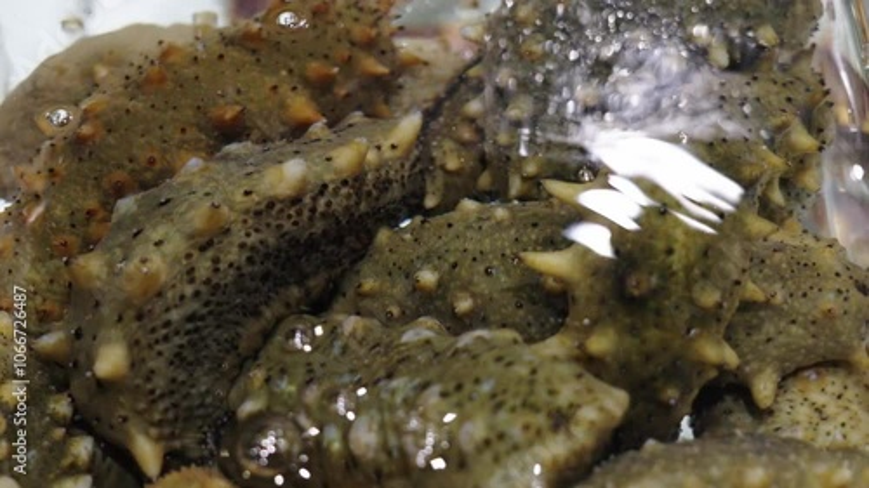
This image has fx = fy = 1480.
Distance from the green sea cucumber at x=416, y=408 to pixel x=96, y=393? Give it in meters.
0.093 m
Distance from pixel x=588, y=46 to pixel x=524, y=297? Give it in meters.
0.090 m
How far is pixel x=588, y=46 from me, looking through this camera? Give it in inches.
18.0 in
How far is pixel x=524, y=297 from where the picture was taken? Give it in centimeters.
41.7 cm
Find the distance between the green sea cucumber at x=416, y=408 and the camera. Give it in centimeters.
37.2 cm
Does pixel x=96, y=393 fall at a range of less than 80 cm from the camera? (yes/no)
Yes
